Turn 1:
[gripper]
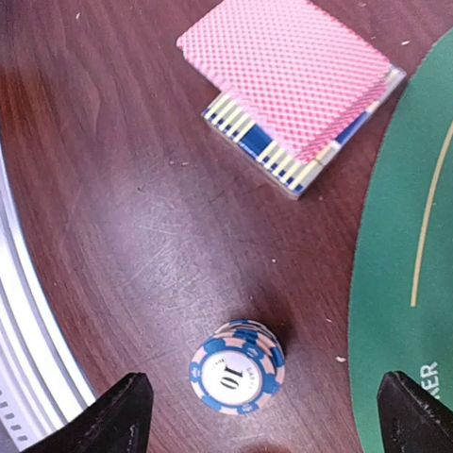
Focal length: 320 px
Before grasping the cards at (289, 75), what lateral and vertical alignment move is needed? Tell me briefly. Approximately 0.4 inches right and 3.7 inches up.
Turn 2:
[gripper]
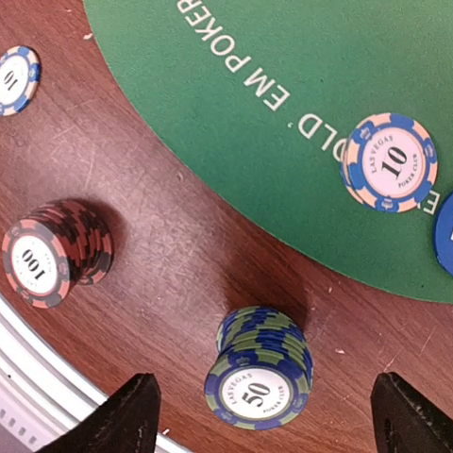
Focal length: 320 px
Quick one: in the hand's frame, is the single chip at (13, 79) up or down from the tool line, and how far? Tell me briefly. Estimate: 4.3 inches up.
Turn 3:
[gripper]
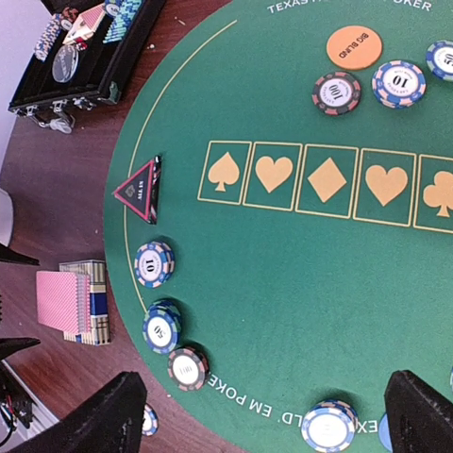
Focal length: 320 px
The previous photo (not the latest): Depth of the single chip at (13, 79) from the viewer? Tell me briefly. 4.9 inches, roughly.
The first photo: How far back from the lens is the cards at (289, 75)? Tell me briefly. 5.3 inches, roughly.
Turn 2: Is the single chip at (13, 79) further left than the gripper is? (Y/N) Y
